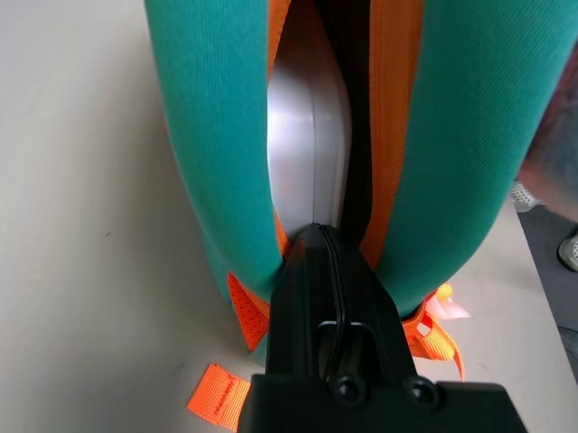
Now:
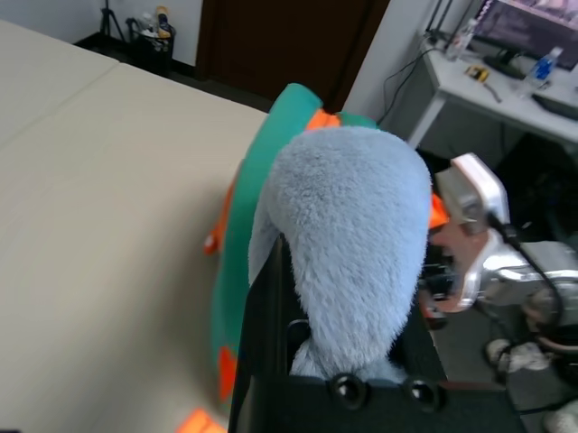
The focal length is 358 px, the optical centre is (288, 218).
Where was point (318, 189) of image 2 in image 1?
moved
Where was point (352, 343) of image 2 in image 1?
moved
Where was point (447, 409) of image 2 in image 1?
on the gripper
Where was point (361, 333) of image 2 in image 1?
moved
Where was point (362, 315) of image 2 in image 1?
moved
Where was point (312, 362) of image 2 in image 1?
moved
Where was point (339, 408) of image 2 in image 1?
on the gripper
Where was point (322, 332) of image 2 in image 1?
moved
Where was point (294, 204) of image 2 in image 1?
moved
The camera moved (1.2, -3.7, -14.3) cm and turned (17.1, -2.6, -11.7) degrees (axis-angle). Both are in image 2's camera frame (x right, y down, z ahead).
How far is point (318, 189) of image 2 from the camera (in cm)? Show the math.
Match in image 1: it moved, so can't triangulate
Estimated depth ≈ 9.4 cm
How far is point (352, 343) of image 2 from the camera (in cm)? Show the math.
Match in image 1: it moved, so can't triangulate
Estimated depth ≈ 7.9 cm
